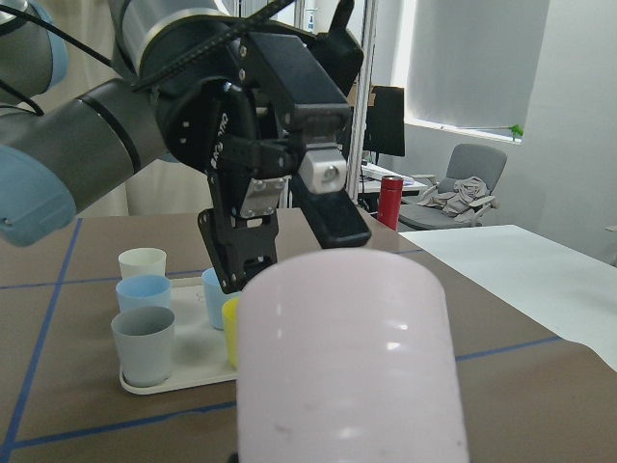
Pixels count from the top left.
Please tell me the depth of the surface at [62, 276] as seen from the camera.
about 0.856 meters
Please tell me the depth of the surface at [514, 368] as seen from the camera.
about 0.659 meters
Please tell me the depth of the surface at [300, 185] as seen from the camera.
about 0.237 meters
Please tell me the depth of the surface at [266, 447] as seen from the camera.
about 0.135 meters
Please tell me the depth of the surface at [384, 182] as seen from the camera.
about 1.306 meters
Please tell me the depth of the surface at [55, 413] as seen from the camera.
about 0.520 meters
